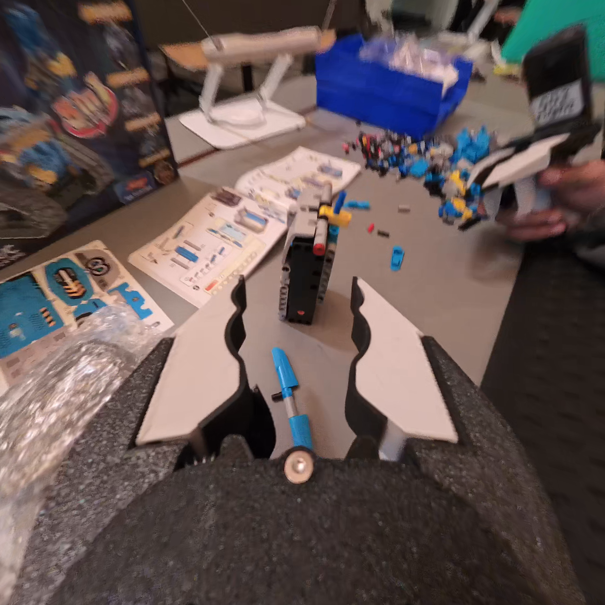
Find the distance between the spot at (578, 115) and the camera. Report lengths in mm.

269

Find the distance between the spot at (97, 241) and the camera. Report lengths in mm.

307

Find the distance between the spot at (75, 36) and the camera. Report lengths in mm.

228

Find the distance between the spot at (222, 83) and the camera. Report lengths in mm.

2526

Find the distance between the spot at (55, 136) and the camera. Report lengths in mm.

252

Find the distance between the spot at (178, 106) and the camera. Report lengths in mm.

2061

